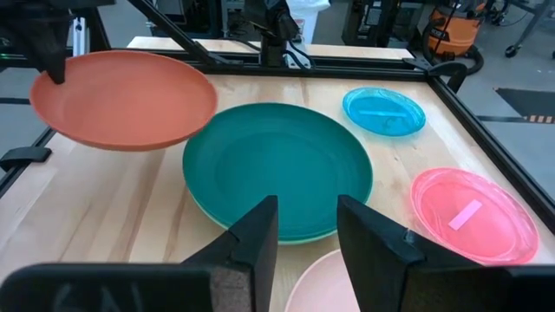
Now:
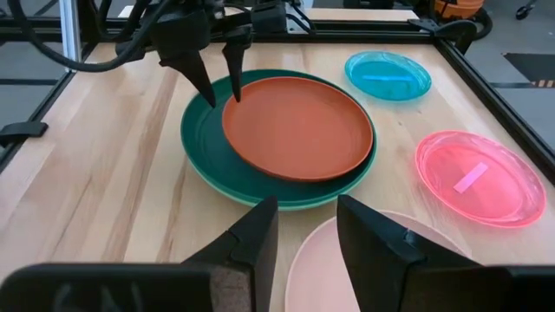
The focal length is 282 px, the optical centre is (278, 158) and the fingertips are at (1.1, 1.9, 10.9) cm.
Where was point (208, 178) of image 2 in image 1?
[206, 208]
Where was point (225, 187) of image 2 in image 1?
[221, 218]
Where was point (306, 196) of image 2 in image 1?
[303, 231]
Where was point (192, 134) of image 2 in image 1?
[192, 164]
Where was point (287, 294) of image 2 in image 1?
out of view
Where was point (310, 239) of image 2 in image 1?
[309, 272]
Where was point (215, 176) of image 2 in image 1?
[212, 207]
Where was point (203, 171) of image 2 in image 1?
[201, 201]
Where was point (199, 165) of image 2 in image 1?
[198, 195]
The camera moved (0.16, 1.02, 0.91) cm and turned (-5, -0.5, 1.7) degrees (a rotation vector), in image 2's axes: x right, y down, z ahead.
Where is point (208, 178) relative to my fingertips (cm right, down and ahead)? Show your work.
Same point in image 1: (206, 208)
Lens distortion: small
Corrected for the turn = (206, 208) rotated by (5, 0.5, -1.7) degrees = (211, 185)
Shift in y = 185 - 178 = 7 px, too small to triangulate
Depth by eye ≈ 29.6 cm
Right of the camera = (x - centre x) · depth / focal length = (208 - 278) · 29.6 / 282 = -7.3 cm
Down from the camera = (y - centre y) · depth / focal length = (178 - 158) · 29.6 / 282 = 2.1 cm
From the fingertips = (right, down, depth) - fingertips = (-7.3, 2.1, 29.6) - (1.1, 1.9, 10.9) = (-8.4, 0.2, 18.7) cm
Between the fingers? no
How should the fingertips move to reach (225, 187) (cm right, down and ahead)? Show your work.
Same point in image 1: (221, 218)
Lens distortion: small
Corrected for the turn = (221, 218) rotated by (5, 0.5, -1.7) degrees = (226, 194)
Shift in y = 194 - 187 = 7 px, too small to triangulate
Depth by eye ≈ 28.8 cm
Right of the camera = (x - centre x) · depth / focal length = (225 - 278) · 28.8 / 282 = -5.4 cm
Down from the camera = (y - centre y) · depth / focal length = (187 - 158) · 28.8 / 282 = 3.0 cm
From the fingertips = (right, down, depth) - fingertips = (-5.4, 3.0, 28.8) - (1.1, 1.9, 10.9) = (-6.5, 1.1, 17.9) cm
Between the fingers? no
